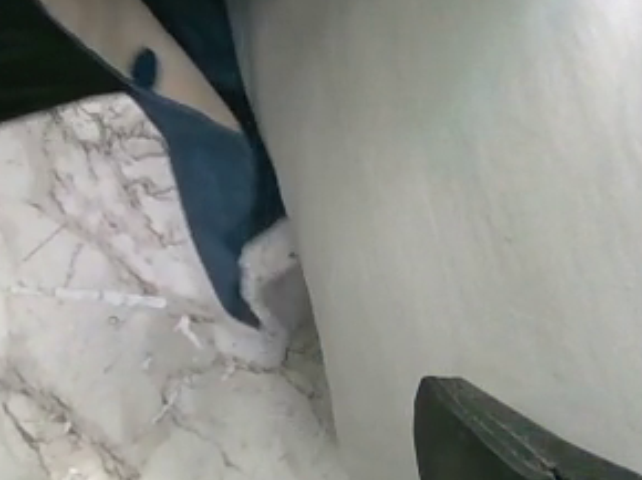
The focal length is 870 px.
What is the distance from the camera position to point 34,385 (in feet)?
1.406

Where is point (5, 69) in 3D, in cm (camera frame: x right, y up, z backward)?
(-9.7, 5.2, -26.0)

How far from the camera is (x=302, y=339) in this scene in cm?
41.6

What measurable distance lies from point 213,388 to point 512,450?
0.318 meters

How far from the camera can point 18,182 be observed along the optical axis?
18.92 inches

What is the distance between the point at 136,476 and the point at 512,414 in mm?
313

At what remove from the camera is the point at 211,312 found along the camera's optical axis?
43.0 centimetres

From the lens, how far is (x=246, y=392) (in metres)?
0.411

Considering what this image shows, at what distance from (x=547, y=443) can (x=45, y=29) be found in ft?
0.658

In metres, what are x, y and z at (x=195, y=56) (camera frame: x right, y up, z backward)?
(-0.042, 0.061, -0.291)

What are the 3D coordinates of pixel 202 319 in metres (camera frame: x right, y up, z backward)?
(-0.059, -0.040, -0.429)

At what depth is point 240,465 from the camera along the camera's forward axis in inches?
15.62

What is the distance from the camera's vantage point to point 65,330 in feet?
1.439

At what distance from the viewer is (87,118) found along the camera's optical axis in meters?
0.491

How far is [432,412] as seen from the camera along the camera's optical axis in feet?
0.456

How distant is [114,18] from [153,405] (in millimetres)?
214
